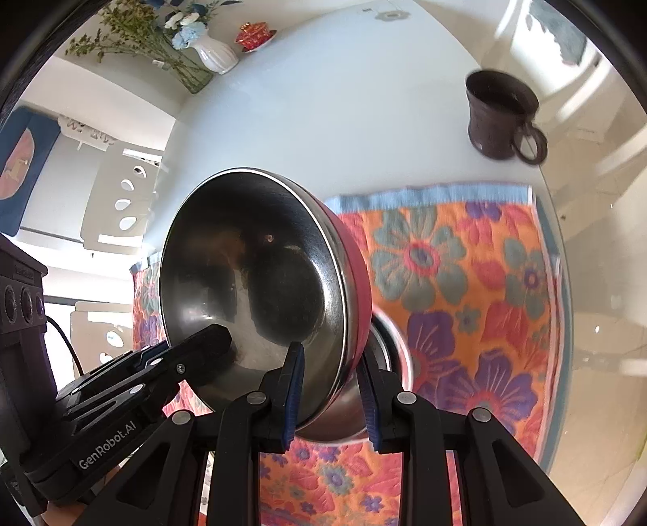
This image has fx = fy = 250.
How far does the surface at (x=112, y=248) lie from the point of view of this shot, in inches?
About 18.7 in.

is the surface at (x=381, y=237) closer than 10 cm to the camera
No.

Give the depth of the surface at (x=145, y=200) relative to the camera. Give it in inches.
22.0 in.

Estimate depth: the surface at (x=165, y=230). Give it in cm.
Maybe 43.8 cm.

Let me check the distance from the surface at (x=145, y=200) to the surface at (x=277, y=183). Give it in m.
approx 0.715 m

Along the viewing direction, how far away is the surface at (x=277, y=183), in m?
About 0.098 m.

